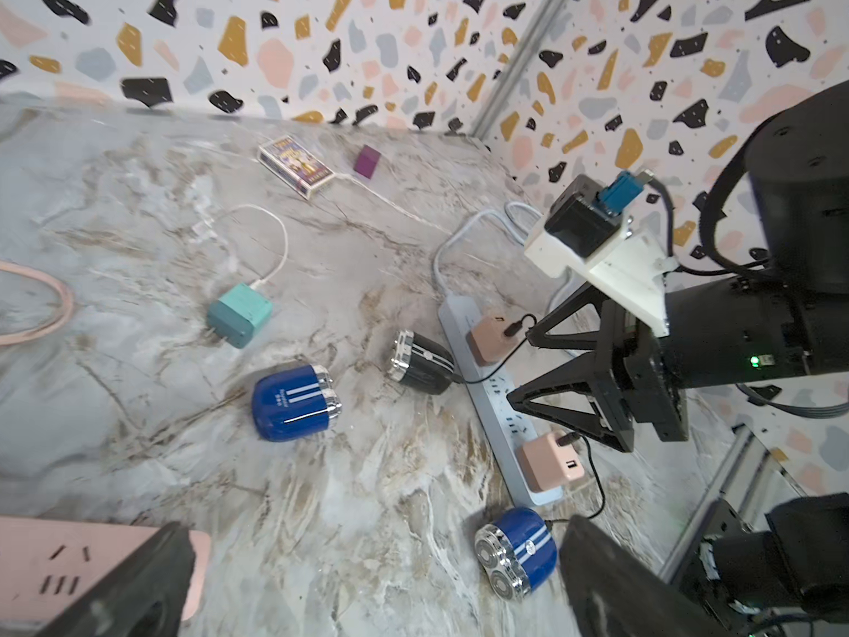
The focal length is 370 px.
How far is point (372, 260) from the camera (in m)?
0.475
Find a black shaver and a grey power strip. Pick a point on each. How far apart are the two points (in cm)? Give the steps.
Black shaver: pixel (420, 362), depth: about 37.3 cm
Grey power strip: pixel (486, 417), depth: about 39.5 cm
Difference across the image: about 9.2 cm
Depth difference = 39.5 - 37.3 = 2.2 cm
Straight-line distance = sqrt(difference across the image^2 + depth difference^2) = sqrt(9.2^2 + 2.2^2) = 9.5 cm
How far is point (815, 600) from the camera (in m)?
0.335
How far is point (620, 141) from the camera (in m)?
0.666
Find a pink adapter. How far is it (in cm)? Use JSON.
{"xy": [486, 341], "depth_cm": 39.5}
